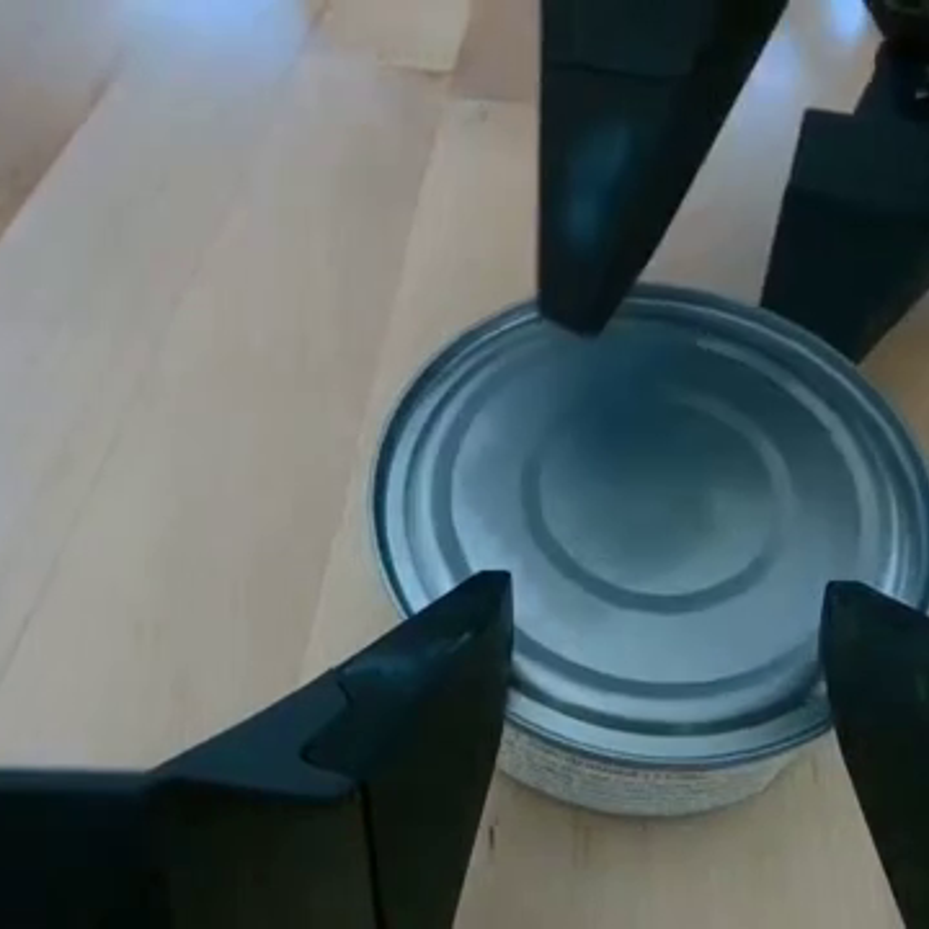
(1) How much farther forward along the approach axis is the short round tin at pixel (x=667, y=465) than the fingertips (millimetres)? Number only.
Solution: 19
